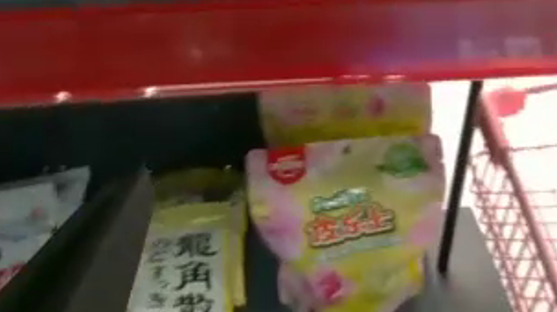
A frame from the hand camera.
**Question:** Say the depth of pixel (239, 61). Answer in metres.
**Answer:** It's roughly 0.283 m from the lens.

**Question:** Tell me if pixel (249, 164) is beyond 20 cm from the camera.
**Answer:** Yep

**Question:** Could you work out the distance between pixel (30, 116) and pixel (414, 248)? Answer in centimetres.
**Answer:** I get 43.9 cm.

